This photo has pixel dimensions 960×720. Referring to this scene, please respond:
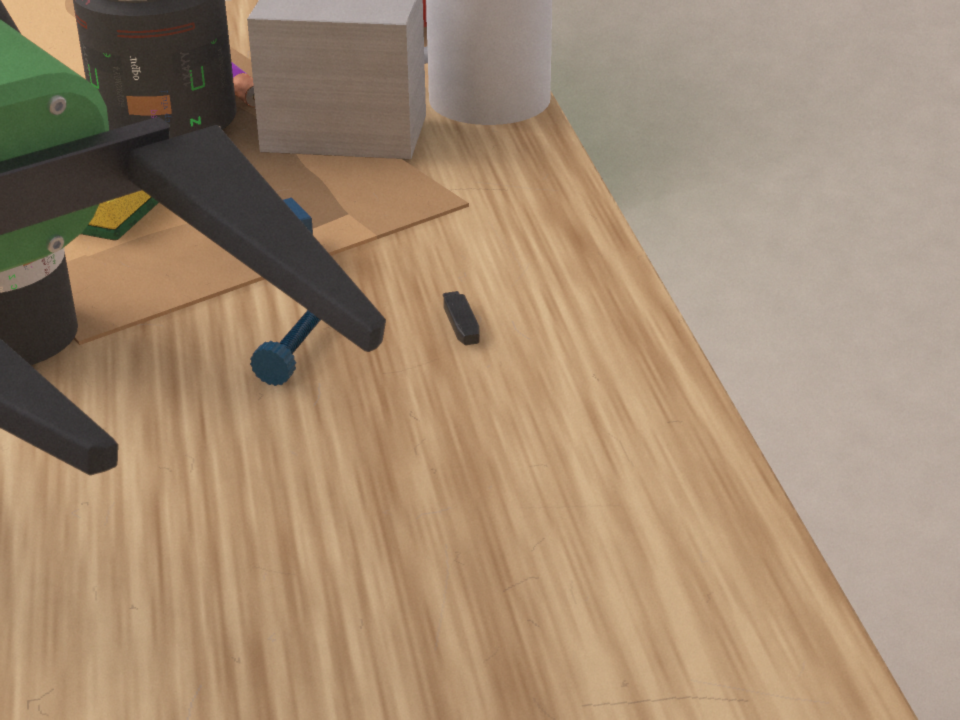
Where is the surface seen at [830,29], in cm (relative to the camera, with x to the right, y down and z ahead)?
(70.1, -66.1, 312.5)

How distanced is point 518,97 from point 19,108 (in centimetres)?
53.7

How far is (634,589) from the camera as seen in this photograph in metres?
0.580

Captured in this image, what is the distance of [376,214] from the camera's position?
0.814 metres

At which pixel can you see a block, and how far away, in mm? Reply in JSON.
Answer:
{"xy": [338, 76], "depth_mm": 842}

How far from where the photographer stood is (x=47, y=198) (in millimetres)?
402

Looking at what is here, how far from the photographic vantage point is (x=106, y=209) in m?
0.782

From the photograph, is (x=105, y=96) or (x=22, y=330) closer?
(x=22, y=330)

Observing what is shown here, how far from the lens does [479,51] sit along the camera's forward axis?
2.889 ft

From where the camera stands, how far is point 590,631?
1.842 feet

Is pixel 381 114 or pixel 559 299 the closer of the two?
pixel 559 299

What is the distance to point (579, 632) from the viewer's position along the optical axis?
1.841ft

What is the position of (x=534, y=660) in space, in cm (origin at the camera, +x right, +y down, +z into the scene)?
(1.9, 10.6, 55.0)

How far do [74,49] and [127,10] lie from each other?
0.186m

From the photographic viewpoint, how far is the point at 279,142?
869mm

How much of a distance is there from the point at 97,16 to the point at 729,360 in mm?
1447

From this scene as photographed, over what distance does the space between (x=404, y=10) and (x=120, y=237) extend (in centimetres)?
19.4
